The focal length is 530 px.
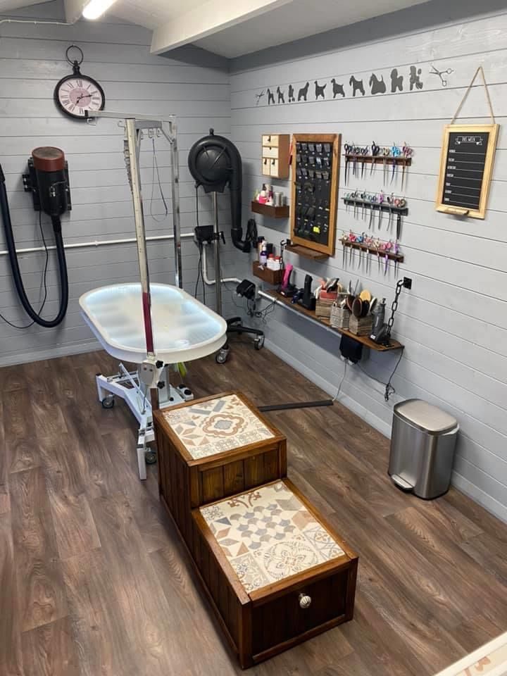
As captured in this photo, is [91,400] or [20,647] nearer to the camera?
[20,647]

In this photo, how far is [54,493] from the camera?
2943 millimetres

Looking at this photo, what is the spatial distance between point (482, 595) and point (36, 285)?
394 centimetres

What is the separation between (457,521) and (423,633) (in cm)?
75

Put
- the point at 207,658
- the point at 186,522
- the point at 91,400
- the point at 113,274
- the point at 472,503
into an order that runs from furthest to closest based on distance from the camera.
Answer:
the point at 113,274, the point at 91,400, the point at 472,503, the point at 186,522, the point at 207,658

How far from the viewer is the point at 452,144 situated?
2580 millimetres

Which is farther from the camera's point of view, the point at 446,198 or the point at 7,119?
the point at 7,119

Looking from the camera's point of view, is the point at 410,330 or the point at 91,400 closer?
the point at 410,330

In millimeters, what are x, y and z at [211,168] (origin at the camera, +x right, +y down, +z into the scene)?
(-342, -1384, 4312)

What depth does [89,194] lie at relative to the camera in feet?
14.7

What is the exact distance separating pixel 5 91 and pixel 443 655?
449 centimetres

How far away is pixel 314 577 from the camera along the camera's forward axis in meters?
1.92

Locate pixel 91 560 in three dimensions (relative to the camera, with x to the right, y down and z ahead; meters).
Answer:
(-0.76, 1.04, 2.47)

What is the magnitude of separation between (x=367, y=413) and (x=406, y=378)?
1.73 feet

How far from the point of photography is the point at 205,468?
87.7 inches

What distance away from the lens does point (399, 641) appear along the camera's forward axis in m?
2.06

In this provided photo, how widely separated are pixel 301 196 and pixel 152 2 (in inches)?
63.9

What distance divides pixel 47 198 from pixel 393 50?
8.93ft

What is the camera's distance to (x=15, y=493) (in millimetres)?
2943

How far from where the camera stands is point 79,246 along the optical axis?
4.57 m

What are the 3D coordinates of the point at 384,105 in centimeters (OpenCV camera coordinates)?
(75, -132, 301)

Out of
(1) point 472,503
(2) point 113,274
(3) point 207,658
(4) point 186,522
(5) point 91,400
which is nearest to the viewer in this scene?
(3) point 207,658

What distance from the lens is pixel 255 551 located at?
2033 millimetres
